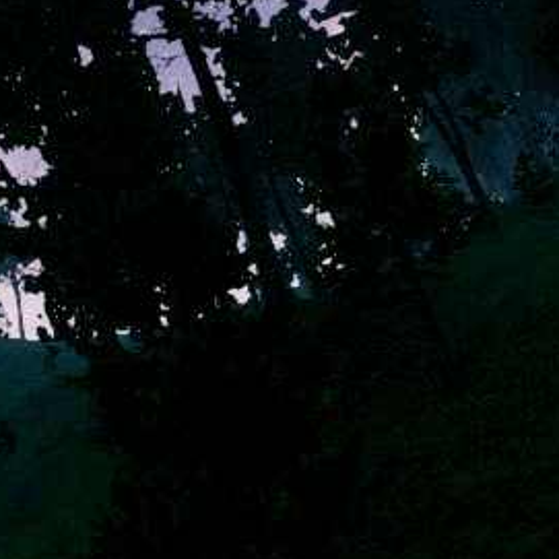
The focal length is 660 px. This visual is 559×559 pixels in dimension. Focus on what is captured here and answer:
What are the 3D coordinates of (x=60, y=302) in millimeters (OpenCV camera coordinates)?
(-14403, 1526, 41445)

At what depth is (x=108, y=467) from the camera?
48415 mm

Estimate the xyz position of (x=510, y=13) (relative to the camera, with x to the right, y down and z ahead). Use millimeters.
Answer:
(26074, -31512, 82546)

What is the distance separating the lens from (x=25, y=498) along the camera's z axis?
44.0 metres

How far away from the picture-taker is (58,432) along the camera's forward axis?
61.1 m

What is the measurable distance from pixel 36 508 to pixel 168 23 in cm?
3615

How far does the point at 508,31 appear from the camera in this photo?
83.5m

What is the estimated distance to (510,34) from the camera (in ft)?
274

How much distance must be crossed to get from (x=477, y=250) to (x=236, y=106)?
30261mm

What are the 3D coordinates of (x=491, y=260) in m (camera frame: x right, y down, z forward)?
(12.84, -1.39, 45.87)

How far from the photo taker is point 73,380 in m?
10.8

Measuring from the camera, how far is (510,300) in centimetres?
3947

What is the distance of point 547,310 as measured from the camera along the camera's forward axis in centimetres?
3636

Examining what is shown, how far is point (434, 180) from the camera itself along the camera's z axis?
70.2 meters

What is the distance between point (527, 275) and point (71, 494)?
3193cm
